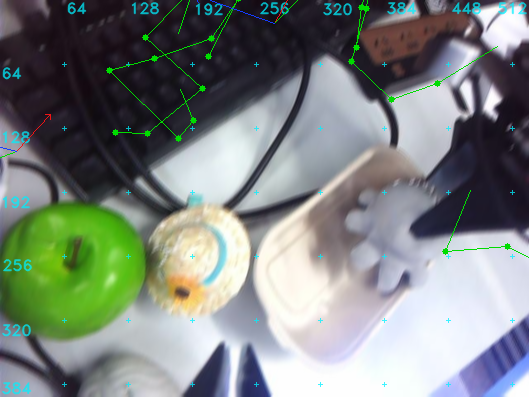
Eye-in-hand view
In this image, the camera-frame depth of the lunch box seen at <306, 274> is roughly 12.4 in.
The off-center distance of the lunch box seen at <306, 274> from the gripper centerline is 1.4 in right.
